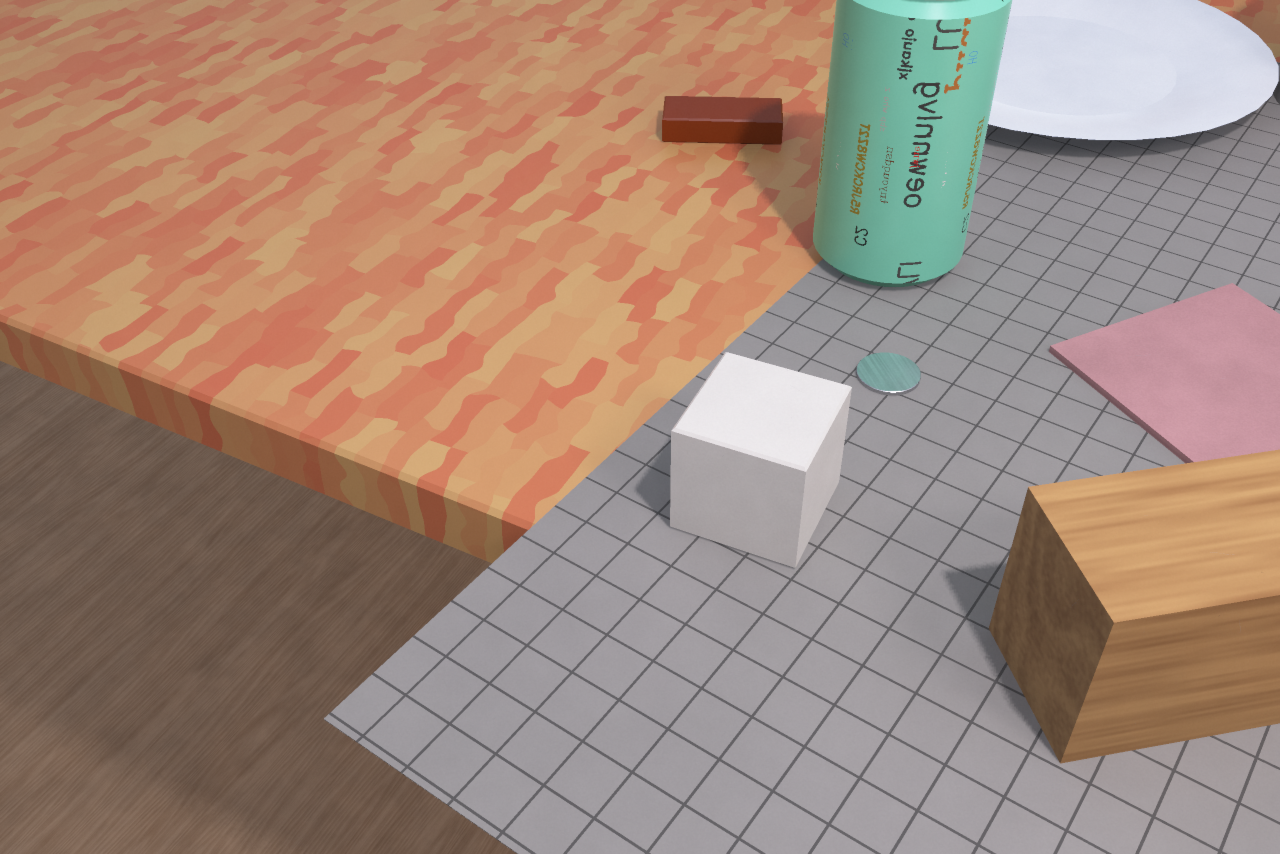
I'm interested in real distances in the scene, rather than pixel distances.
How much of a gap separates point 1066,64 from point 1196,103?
79mm

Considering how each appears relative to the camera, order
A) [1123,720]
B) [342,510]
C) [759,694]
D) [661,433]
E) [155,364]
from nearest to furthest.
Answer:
[1123,720]
[759,694]
[661,433]
[155,364]
[342,510]

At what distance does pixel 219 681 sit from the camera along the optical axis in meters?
1.446

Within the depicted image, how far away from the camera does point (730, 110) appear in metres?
0.614

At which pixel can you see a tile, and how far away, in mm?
(1191, 373), 467 mm

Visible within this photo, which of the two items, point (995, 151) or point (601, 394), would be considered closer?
point (601, 394)

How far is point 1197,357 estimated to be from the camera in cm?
47.4

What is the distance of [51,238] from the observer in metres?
0.553

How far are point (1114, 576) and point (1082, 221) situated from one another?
0.290 meters

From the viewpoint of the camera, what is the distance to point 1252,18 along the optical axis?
0.729 metres

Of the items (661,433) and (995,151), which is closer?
(661,433)

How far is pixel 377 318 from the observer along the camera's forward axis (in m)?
0.504

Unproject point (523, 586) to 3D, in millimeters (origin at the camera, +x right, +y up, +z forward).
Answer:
(-38, -51, 392)

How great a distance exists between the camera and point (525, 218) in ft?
1.847

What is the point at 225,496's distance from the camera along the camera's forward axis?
1.685 metres

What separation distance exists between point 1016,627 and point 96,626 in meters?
1.410

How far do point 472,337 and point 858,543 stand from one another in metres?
0.183

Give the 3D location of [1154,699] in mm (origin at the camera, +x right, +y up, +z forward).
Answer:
(139, -74, 328)

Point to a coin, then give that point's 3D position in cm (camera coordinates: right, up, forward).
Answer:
(888, 374), at (9.6, 2.0, 46.9)
